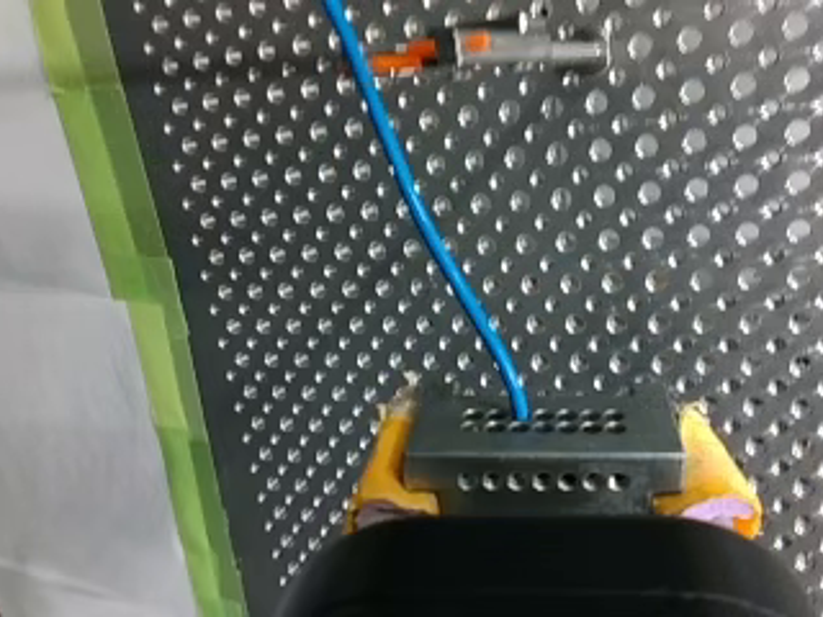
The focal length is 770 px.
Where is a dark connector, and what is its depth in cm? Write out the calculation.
Location: (543, 438)
Edge pixels: (405, 449), (683, 452)
Apparent size = √((683 − 405)² + (452 − 449)²) = 278 px
Physical size ≈ 4.0 cm
Depth = focal length × physical size / apparent size = 770 × 4.0 / 278 = 11.1 cm
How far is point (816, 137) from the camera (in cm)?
30.5
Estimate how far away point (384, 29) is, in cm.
35.0
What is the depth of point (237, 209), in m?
0.409
